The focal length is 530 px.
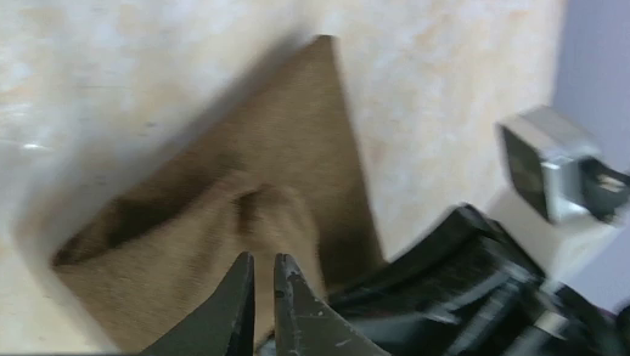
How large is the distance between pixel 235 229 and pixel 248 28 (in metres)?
0.09

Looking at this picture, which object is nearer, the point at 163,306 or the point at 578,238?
the point at 163,306

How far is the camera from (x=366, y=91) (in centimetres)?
31.0

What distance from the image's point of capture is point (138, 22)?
0.589 ft

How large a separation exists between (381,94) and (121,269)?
201 millimetres

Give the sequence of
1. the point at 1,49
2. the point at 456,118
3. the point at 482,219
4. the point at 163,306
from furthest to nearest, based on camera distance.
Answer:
the point at 456,118, the point at 482,219, the point at 163,306, the point at 1,49

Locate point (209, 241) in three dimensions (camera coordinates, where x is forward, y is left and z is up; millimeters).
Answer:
(197, 40, -24)

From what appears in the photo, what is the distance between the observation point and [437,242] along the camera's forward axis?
267mm

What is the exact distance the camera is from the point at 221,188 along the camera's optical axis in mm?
202

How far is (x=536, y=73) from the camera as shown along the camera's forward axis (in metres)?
0.56

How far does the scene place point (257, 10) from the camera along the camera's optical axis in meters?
0.23

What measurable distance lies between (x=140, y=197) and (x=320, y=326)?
11.9 centimetres

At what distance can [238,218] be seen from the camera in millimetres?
205

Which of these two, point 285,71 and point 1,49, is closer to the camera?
point 1,49

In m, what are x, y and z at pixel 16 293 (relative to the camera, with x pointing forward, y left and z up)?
(0.162, 0.098, -0.038)

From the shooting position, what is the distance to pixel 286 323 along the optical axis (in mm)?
94

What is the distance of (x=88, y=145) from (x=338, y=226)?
14.5 cm

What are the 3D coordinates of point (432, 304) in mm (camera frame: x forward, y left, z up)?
(242, -53, -58)

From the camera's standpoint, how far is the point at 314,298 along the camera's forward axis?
0.11 m

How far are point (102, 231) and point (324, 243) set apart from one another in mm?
129

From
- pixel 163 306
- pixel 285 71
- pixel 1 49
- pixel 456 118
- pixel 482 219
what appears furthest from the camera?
pixel 456 118

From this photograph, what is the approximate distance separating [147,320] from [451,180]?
31.6 cm

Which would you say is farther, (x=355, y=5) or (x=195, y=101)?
(x=355, y=5)
